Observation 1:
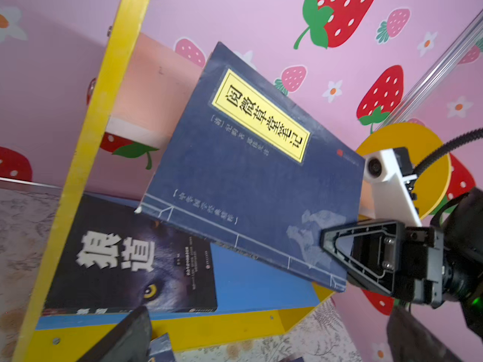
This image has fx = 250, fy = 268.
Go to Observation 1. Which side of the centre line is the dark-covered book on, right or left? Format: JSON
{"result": "left"}
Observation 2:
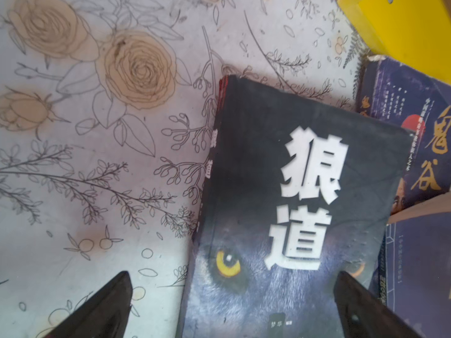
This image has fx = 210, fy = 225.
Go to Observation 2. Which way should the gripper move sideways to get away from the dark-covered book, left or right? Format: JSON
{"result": "left"}
